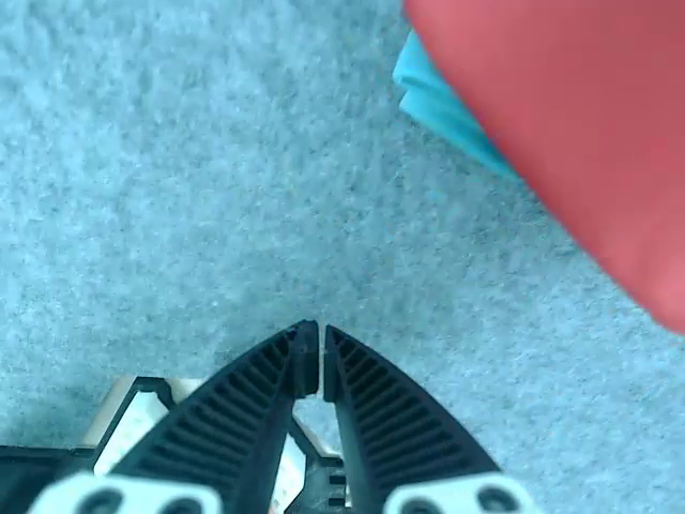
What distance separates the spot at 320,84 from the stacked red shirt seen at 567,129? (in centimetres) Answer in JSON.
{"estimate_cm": 9.9}
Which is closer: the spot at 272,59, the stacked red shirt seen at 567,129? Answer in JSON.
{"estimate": "stacked red shirt seen at 567,129"}
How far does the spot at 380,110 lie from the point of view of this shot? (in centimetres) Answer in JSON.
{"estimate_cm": 19.9}
